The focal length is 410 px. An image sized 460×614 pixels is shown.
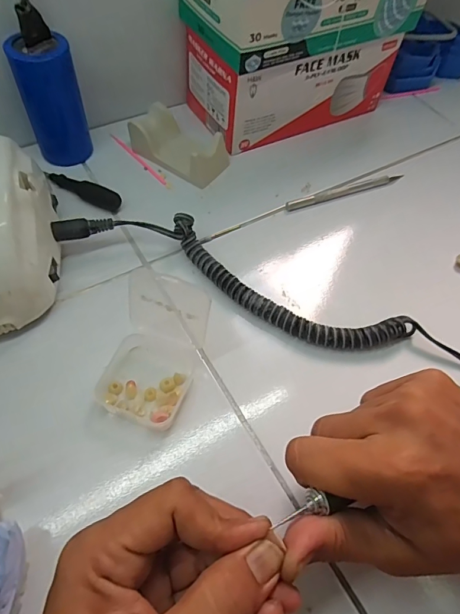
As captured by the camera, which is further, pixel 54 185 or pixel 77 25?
pixel 77 25

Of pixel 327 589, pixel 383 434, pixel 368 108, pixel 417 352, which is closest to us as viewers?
pixel 383 434

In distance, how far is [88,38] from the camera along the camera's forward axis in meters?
0.482

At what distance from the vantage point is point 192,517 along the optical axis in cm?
18.3

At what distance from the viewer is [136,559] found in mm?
178

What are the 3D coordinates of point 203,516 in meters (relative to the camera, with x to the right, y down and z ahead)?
(-0.012, 0.094, 0.185)

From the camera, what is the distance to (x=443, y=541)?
184mm

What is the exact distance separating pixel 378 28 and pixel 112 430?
0.419 metres

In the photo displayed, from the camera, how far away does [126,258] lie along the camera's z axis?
0.348 m

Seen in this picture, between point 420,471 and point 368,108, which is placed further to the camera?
point 368,108

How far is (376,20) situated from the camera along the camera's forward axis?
0.374 m

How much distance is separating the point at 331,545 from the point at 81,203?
32.6cm

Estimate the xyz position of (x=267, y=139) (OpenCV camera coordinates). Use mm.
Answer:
(39, -174, 428)

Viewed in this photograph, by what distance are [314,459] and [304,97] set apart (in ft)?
1.148

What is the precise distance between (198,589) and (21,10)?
0.389m

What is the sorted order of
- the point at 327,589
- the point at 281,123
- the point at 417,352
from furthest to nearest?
1. the point at 281,123
2. the point at 417,352
3. the point at 327,589

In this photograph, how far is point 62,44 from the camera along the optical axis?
334 millimetres

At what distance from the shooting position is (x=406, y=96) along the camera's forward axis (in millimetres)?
495

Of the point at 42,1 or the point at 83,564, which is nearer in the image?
the point at 83,564

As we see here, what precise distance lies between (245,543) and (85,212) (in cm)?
29.7

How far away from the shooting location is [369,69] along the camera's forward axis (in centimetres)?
42.2

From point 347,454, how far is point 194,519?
0.254 ft

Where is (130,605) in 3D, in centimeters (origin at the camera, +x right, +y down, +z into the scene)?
(-4.1, 12.4, 17.1)
